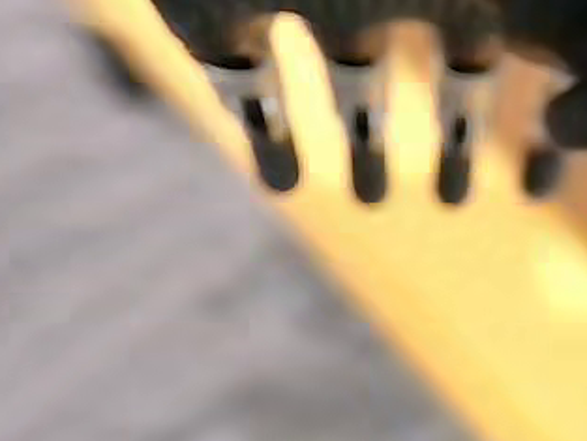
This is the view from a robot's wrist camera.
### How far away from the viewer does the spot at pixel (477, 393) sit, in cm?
around 35.4 cm

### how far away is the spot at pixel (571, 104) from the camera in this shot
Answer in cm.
around 6.8 cm

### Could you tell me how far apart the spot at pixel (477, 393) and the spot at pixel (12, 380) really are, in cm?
around 38.9 cm

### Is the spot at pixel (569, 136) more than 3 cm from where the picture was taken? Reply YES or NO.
YES

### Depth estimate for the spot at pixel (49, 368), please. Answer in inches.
around 20.2 in

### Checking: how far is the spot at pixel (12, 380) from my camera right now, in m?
around 0.508 m

